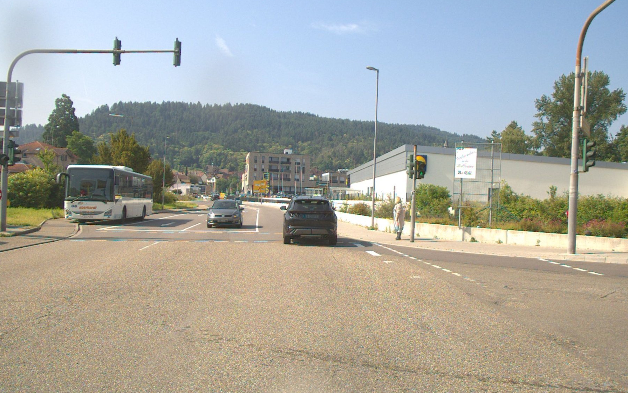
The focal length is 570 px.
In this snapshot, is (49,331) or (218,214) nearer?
(49,331)

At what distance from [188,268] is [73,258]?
11.6 ft

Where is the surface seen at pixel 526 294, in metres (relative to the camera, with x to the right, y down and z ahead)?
(3.70, 1.62, 9.80)

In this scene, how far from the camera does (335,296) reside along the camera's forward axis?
30.2ft

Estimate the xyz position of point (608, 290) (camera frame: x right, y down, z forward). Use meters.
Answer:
(5.25, 1.59, 10.06)

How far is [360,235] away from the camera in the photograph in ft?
81.1

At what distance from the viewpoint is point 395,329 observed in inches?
274

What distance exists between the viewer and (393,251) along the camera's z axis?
689 inches

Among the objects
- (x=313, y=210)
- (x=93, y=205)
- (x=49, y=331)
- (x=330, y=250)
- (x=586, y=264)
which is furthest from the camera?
(x=93, y=205)

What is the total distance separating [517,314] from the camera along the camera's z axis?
26.3 feet

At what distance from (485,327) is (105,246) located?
44.6 feet

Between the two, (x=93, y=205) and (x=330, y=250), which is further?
(x=93, y=205)

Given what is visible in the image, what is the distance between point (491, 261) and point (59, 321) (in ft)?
36.1

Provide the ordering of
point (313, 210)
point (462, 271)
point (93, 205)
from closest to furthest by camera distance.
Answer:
point (462, 271), point (313, 210), point (93, 205)

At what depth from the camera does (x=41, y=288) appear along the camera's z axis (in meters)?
9.50

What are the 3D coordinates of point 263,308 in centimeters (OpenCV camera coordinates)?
(-73, 153, 813)

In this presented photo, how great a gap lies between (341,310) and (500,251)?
10752 mm

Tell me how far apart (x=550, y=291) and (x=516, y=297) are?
3.44 ft

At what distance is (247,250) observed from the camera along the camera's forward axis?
1725 cm

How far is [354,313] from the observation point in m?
7.88

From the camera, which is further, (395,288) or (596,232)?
(596,232)

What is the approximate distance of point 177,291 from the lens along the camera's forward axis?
931cm

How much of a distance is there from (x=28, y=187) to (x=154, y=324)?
116 ft
